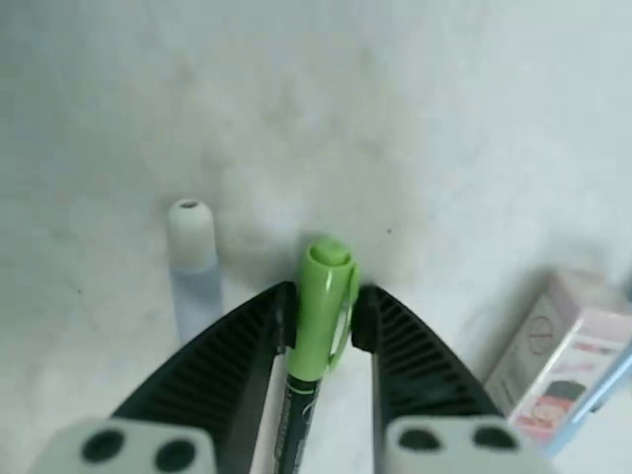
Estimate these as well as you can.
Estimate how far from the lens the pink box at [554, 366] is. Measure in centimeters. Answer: 13.8 centimeters
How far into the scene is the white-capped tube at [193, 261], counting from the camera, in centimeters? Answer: 12.9 centimeters
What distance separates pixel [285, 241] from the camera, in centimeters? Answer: 13.4 centimeters
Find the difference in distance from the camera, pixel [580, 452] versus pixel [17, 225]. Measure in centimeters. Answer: 5.6 centimeters
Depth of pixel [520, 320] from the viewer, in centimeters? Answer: 14.7 centimeters
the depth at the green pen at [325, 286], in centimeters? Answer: 13.1 centimeters
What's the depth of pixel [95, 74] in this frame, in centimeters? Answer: 10.9 centimeters
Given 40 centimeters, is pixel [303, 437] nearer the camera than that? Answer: Yes
